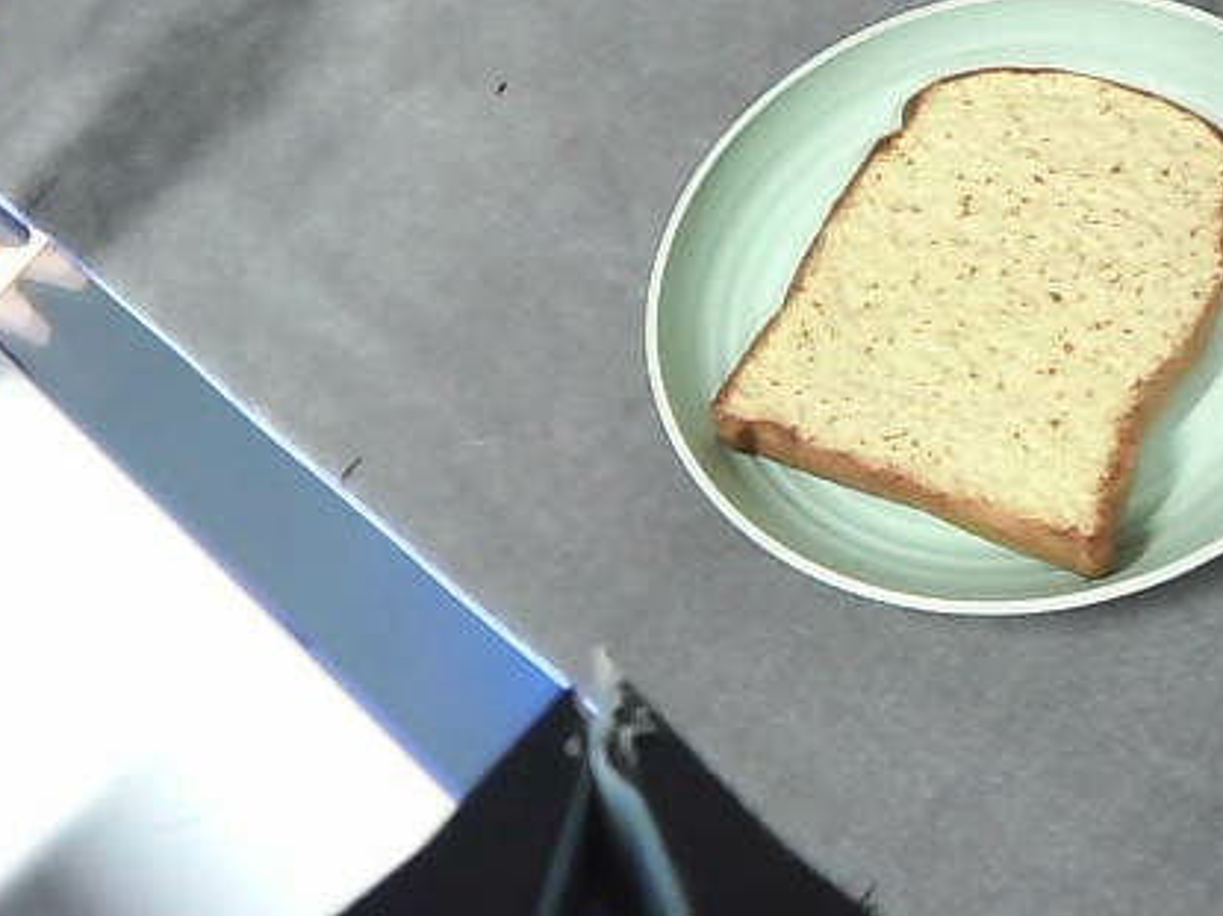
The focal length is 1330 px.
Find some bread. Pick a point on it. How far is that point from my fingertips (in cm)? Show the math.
Where the fingertips would meet: pixel (600, 720), depth ≈ 13.4 cm
Bread: pixel (1006, 293), depth ≈ 36.6 cm
Forward = object depth − fingertip depth = 36.6 − 13.4 = 23.2 cm
Right of the fingertips ≈ 11.1 cm
Down from the fingertips ≈ -7.3 cm
Distance = √(forward² + right² + down²) = √(23.2² + 11.1² + (-7.3)²) = 26.7 cm
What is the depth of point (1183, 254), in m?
0.354
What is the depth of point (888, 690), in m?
0.358
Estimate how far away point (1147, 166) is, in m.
0.370
